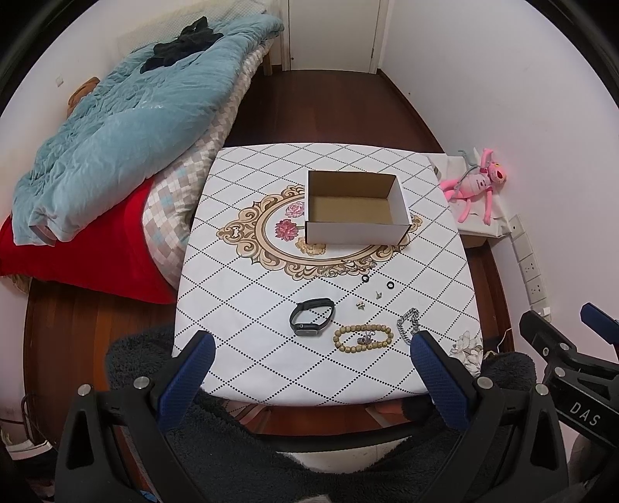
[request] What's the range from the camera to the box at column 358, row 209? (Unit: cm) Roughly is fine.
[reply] 46 cm from the camera.
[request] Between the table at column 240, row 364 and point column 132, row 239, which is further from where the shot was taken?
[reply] Point column 132, row 239, I'd say.
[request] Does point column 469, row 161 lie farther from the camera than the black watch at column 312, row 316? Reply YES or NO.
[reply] YES.
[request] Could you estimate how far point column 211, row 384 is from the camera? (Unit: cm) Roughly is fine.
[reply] The depth is 32 cm.
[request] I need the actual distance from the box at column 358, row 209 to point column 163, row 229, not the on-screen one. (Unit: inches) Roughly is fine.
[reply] They're about 16 in apart.
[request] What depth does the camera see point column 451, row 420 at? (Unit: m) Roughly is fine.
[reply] It's about 0.06 m away.
